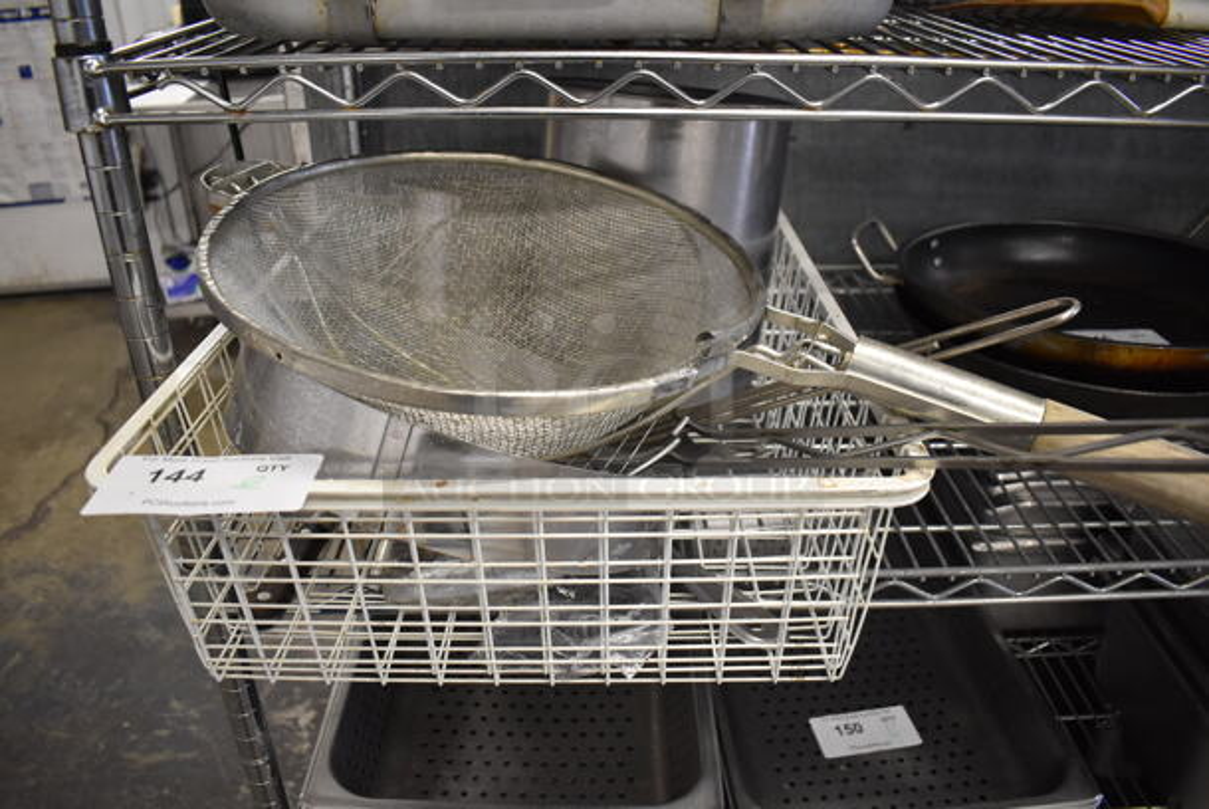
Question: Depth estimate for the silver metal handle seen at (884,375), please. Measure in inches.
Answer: 22.9in.

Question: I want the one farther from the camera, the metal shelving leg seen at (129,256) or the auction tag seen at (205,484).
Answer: The metal shelving leg.

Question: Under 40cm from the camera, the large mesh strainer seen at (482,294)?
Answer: No.

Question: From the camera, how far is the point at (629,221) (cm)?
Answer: 72.9cm.

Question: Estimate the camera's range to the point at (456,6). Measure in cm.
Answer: 62.1cm.

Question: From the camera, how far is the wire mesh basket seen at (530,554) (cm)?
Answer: 58.8cm.

